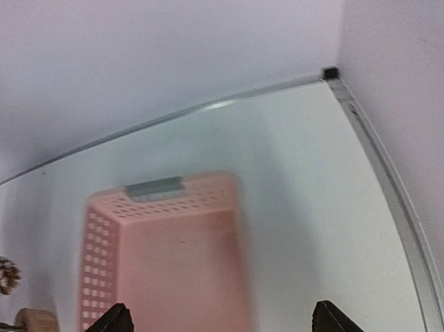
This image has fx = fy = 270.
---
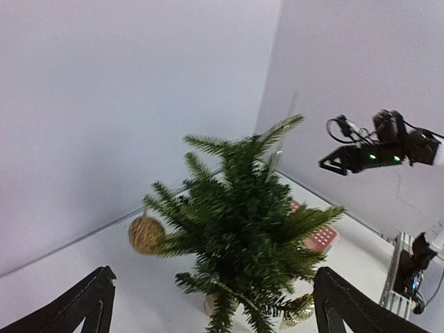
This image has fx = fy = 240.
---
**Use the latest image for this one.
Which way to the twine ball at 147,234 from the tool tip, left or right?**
left

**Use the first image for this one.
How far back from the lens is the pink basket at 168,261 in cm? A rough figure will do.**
36 cm

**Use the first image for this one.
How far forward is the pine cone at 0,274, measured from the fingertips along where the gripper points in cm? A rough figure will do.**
7 cm

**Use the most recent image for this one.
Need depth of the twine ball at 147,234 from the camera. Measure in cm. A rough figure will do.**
29 cm

